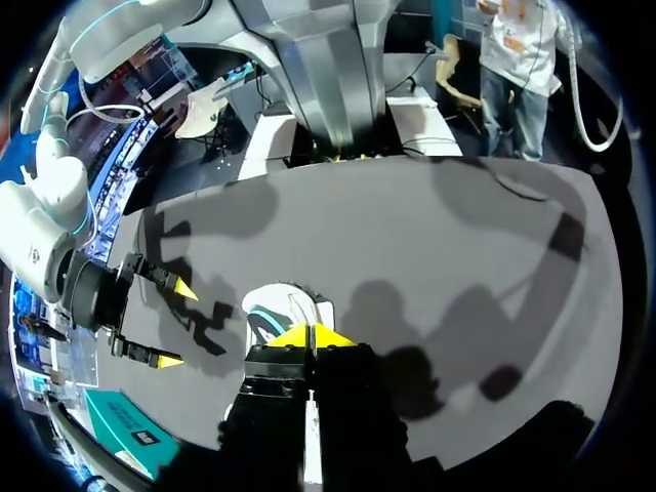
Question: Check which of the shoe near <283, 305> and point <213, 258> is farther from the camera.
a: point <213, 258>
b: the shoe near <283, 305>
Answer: a: point <213, 258>

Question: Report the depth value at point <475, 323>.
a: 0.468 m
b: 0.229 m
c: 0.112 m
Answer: b: 0.229 m

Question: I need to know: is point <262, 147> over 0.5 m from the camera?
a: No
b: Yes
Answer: b: Yes

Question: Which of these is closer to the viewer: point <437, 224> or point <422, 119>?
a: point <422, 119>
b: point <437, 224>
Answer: b: point <437, 224>

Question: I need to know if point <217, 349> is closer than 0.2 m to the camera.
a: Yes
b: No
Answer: b: No

